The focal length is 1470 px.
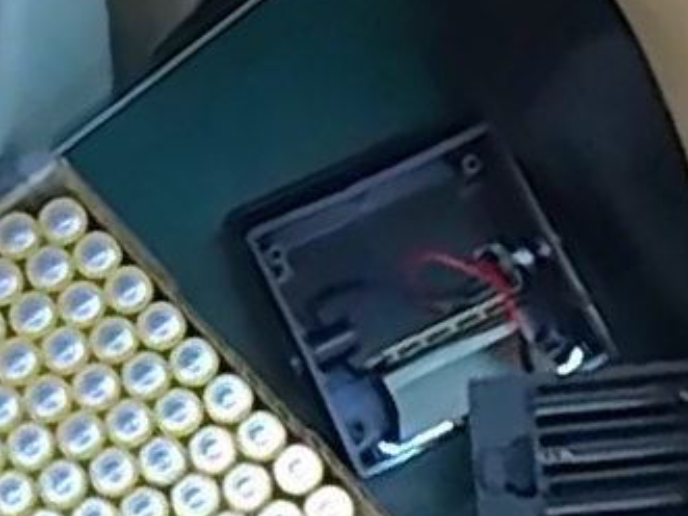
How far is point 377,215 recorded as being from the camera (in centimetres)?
48.6

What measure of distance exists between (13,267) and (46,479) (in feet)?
0.204

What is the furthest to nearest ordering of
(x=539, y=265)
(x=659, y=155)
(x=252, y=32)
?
(x=252, y=32)
(x=539, y=265)
(x=659, y=155)

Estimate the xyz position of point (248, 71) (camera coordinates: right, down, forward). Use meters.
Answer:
(-0.034, -0.066, 0.516)

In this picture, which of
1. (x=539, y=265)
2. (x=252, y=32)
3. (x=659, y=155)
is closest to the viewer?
(x=659, y=155)

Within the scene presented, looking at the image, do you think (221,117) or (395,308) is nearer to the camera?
(395,308)

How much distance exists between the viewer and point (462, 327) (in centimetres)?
46.1

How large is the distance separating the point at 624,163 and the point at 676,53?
0.060 metres

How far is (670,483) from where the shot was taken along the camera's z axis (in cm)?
43.1

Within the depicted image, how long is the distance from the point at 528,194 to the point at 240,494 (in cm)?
12.8

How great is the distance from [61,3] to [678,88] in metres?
0.169

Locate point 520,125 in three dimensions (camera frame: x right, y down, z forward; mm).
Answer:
(54, -41, 452)

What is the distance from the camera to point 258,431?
42.2 cm

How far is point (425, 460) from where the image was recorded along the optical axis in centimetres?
46.5

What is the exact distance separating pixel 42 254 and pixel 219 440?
0.075m

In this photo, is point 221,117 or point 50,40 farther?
point 221,117

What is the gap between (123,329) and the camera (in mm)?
427

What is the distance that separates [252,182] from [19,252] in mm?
112

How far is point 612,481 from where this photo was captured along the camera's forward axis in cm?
42.9

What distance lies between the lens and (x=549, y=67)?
436 millimetres

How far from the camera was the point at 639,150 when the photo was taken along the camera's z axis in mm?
420

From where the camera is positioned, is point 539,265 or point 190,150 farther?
point 190,150

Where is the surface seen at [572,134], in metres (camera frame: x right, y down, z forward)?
(0.068, -0.037, 0.437)
